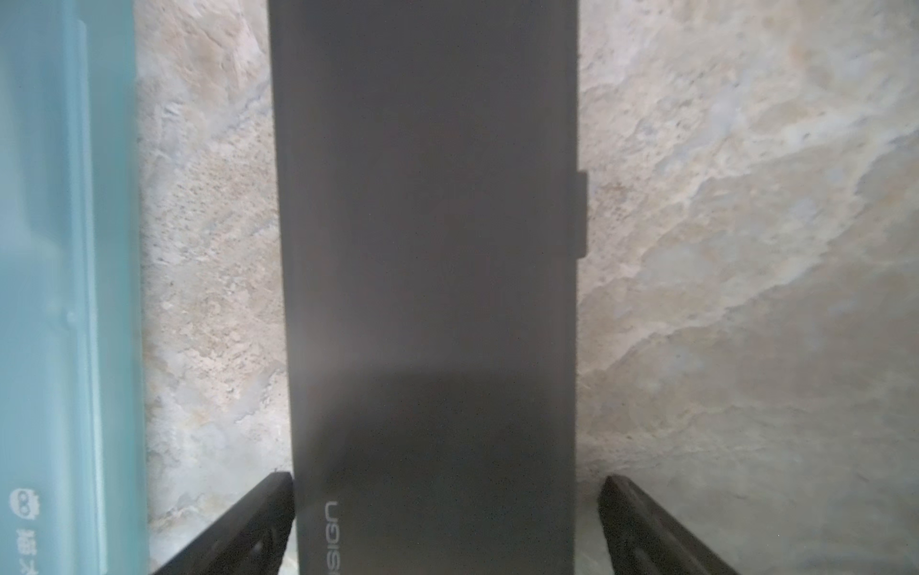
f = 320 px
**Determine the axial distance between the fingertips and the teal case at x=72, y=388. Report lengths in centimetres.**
1.5cm

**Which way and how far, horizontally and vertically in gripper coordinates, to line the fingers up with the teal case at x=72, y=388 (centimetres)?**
left by 11.8cm, up by 2.0cm

